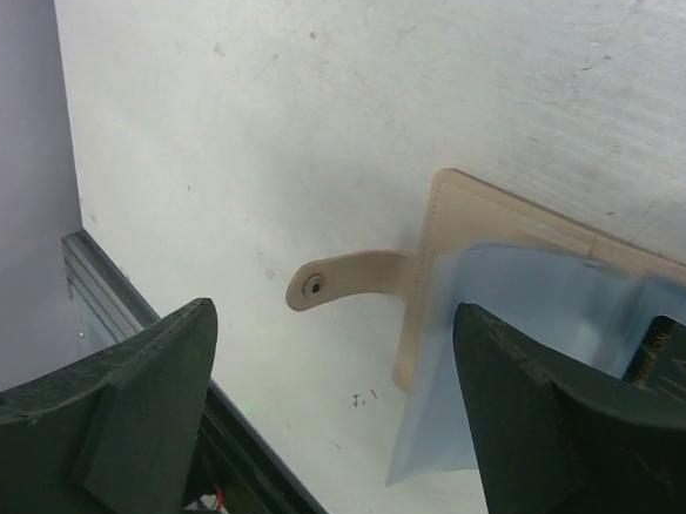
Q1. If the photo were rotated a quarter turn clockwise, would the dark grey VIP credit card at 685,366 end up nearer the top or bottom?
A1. bottom

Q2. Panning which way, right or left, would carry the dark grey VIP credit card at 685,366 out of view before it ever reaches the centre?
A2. left

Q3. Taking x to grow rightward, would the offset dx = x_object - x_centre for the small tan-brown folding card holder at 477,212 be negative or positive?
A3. positive

